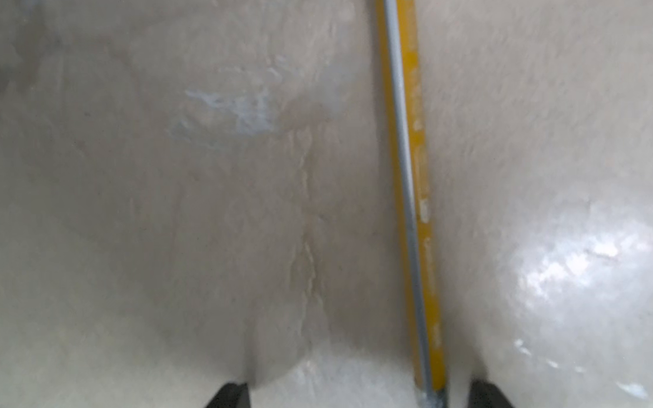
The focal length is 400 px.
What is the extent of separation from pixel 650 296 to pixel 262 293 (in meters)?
0.080

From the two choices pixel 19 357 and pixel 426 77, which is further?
pixel 19 357

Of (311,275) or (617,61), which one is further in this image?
(311,275)

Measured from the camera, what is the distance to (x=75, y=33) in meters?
0.080

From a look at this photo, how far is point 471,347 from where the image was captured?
82 millimetres

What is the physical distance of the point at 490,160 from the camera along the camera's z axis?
72 mm

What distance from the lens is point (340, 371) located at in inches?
3.51

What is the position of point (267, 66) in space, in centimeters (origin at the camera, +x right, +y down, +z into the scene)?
(-1.1, -2.4, 7.5)

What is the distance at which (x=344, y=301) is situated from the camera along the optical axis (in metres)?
0.084

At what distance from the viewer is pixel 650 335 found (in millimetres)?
77

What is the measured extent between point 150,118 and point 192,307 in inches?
1.55

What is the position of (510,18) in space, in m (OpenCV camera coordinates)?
(0.032, -0.030, 0.064)

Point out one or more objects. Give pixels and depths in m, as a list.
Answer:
- yellow striped pencil [403,111]: 0.072 m

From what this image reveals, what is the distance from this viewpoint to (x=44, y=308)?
10.2 centimetres

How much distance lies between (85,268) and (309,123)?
0.061 metres

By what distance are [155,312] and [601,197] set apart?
0.097 metres

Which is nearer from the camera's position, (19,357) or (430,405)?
(430,405)

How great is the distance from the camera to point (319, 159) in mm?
78
